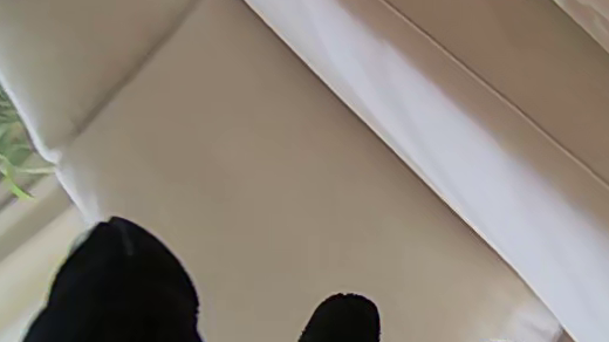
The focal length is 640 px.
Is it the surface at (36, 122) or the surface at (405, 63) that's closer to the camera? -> the surface at (405, 63)
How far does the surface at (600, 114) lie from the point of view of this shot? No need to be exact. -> 41 centimetres
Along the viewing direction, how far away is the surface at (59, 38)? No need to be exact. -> 64 centimetres
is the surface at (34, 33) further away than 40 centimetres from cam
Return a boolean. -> true
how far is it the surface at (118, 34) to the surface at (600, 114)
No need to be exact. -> 42 centimetres
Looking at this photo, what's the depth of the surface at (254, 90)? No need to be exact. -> 55 centimetres
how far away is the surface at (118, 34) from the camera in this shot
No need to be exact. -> 62 centimetres
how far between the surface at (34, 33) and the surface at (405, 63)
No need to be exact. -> 37 centimetres
